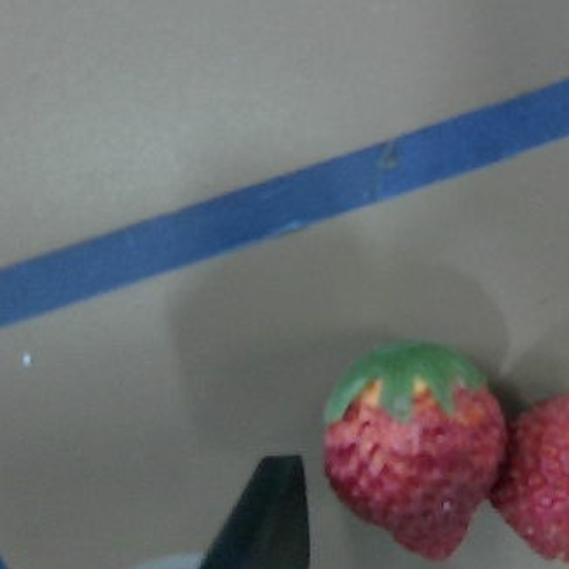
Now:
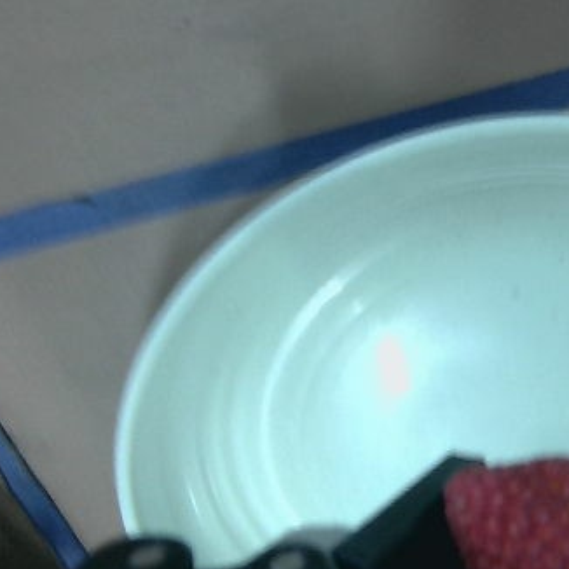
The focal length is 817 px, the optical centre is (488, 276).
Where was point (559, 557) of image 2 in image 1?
moved
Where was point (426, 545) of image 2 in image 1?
on the gripper
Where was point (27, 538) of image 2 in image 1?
out of view
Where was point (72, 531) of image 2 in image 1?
out of view
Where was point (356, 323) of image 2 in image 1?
out of view
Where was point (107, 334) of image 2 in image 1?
out of view
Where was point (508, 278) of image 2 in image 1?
out of view
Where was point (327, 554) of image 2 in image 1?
on the gripper
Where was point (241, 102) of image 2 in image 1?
out of view
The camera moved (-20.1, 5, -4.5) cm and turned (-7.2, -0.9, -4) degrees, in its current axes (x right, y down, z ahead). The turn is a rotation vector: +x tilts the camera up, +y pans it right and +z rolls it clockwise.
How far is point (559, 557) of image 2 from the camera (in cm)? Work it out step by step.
Same point in image 1: it moved, so can't triangulate
Depth: about 11.7 cm
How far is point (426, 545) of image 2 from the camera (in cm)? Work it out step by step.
Same point in image 1: it moves with the camera, so can't triangulate
Depth: about 11.9 cm
